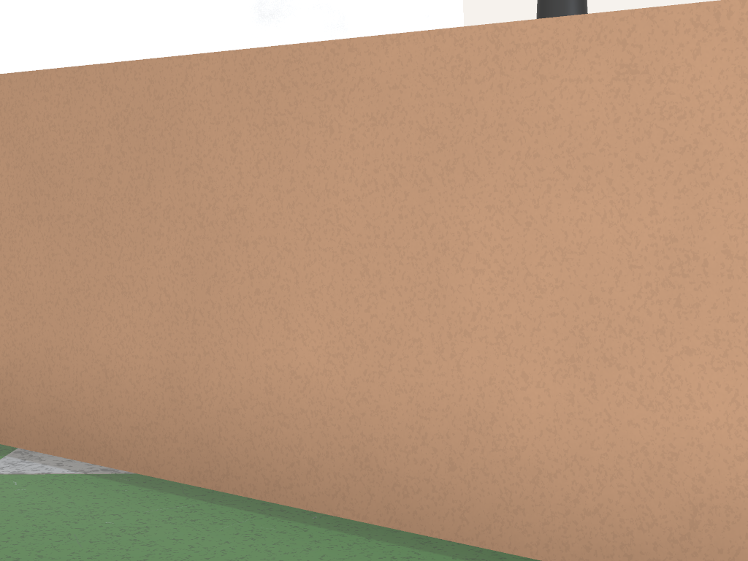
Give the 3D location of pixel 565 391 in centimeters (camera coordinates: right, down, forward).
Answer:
(4.2, 2.4, 34.9)

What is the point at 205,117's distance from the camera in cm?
43.4

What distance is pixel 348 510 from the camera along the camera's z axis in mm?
402

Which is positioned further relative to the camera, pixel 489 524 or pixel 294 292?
pixel 294 292

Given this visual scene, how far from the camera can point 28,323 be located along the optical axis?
505 millimetres

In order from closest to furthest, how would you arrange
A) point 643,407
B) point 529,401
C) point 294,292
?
point 643,407, point 529,401, point 294,292

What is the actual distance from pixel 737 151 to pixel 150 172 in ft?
0.639

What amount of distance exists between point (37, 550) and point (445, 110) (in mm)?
140

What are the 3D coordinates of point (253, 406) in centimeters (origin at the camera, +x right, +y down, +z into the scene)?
(-3.2, 3.4, 42.6)

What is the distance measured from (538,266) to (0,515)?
6.31 inches

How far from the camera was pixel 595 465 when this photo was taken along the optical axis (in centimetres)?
34.4

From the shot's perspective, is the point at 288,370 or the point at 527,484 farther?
the point at 288,370

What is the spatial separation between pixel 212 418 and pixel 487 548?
0.104 meters

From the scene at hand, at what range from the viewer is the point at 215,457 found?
0.440 meters

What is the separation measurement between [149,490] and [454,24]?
892 millimetres

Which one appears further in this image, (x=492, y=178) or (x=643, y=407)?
(x=492, y=178)

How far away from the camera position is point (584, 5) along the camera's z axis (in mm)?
979

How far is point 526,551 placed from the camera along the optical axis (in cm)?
36.0

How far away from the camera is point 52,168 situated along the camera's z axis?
490 mm

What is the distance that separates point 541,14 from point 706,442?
687 mm

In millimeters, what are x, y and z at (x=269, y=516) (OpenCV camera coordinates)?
(-27, 60, 407)

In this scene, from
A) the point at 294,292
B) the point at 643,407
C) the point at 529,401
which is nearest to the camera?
the point at 643,407

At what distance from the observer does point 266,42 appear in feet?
3.995
